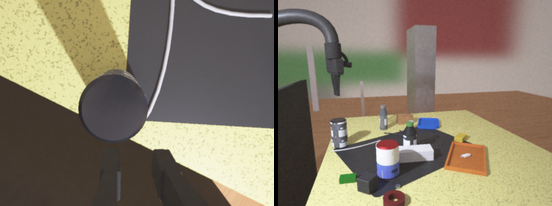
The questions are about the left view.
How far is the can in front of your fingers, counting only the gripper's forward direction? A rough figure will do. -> 0.11 m.
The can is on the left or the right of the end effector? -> Left.
